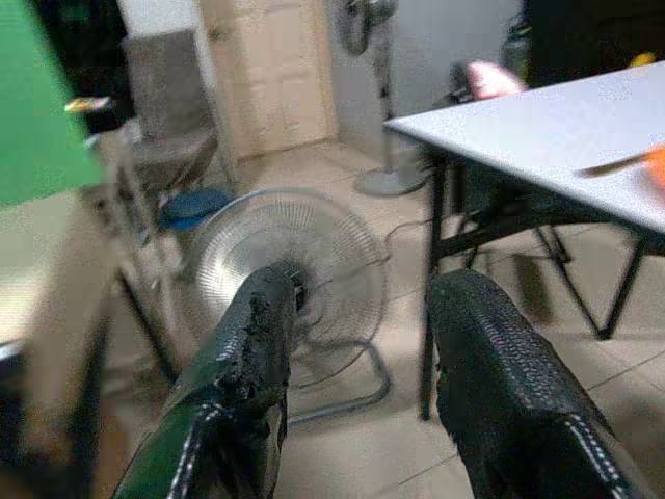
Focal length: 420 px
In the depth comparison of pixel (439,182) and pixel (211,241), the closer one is pixel (439,182).
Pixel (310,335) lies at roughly 0.905 meters from the camera.
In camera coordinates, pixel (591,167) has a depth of 0.410 meters.
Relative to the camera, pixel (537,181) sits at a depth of 0.409 meters.
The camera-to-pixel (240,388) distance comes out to 0.063 meters.
